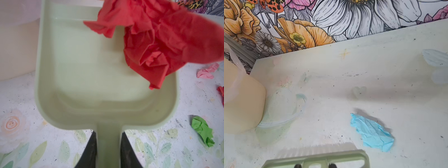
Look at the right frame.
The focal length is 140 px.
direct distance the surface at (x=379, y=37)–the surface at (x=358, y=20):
2.8 inches.
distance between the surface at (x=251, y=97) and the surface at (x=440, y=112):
19.7 inches.
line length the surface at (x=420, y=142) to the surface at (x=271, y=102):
17.7 inches.
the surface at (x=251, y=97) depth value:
17.1 inches.
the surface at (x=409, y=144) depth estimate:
10.4 inches.
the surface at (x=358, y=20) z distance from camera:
16.3 inches.
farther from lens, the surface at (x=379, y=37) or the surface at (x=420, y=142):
The surface at (x=379, y=37).
